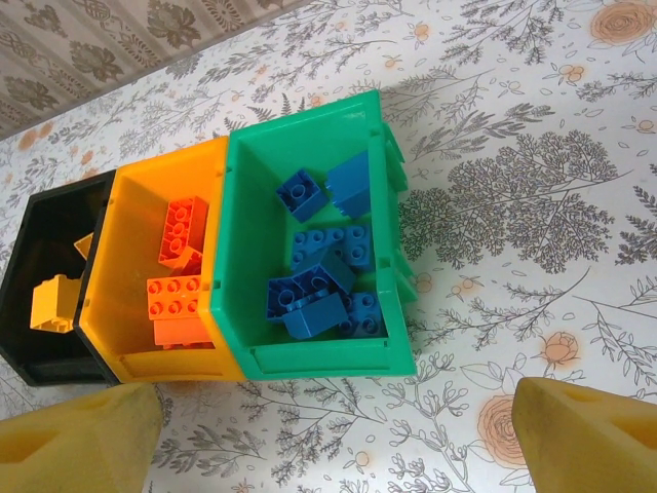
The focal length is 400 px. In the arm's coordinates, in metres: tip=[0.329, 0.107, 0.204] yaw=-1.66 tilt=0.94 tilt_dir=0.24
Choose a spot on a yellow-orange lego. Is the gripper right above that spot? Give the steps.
Yellow-orange lego: at (55, 295)
Where the gripper would land: (456, 416)
Offset right in the picture ≈ -0.313 m
Offset up in the picture ≈ 0.103 m
Picture right, in the arm's axes = (cos(yaw), sin(yaw)) = (cos(-1.66), sin(-1.66)) = (-0.089, -0.996)
Picture up, in the arm's axes = (-sin(yaw), cos(yaw)) = (0.996, -0.089)
Move = offset right × picture right + offset up × picture up = -0.313 × (-0.089, -0.996) + 0.103 × (0.996, -0.089) = (0.130, 0.303) m
New position = tip + move = (0.329, 0.107) + (0.130, 0.303) = (0.459, 0.410) m
Distance to move = √(0.130² + 0.303²) = 0.330 m
Lined up (within 0.02 m)? 0.330 ≥ 0.02, so no
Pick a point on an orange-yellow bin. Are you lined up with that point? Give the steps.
Orange-yellow bin: at (115, 323)
Where the gripper would land: (456, 416)
Offset right in the picture ≈ -0.245 m
Offset up in the picture ≈ 0.074 m
Picture right, in the arm's axes = (cos(yaw), sin(yaw)) = (cos(-1.66), sin(-1.66)) = (-0.089, -0.996)
Picture up, in the arm's axes = (-sin(yaw), cos(yaw)) = (0.996, -0.089)
Move = offset right × picture right + offset up × picture up = -0.245 × (-0.089, -0.996) + 0.074 × (0.996, -0.089) = (0.096, 0.237) m
New position = tip + move = (0.329, 0.107) + (0.096, 0.237) = (0.425, 0.344) m
Distance to move = √(0.096² + 0.237²) = 0.256 m
Lined up (within 0.02 m)? 0.256 ≥ 0.02, so no
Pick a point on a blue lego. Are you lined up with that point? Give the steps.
Blue lego: at (302, 195)
Where the gripper would land: (456, 416)
Offset right in the picture ≈ -0.093 m
Offset up in the picture ≈ 0.168 m
Picture right, in the arm's axes = (cos(yaw), sin(yaw)) = (cos(-1.66), sin(-1.66)) = (-0.089, -0.996)
Picture up, in the arm's axes = (-sin(yaw), cos(yaw)) = (0.996, -0.089)
Move = offset right × picture right + offset up × picture up = -0.093 × (-0.089, -0.996) + 0.168 × (0.996, -0.089) = (0.176, 0.078) m
New position = tip + move = (0.329, 0.107) + (0.176, 0.078) = (0.505, 0.185) m
Distance to move = √(0.176² + 0.078²) = 0.193 m
Lined up (within 0.02 m)? 0.193 ≥ 0.02, so no
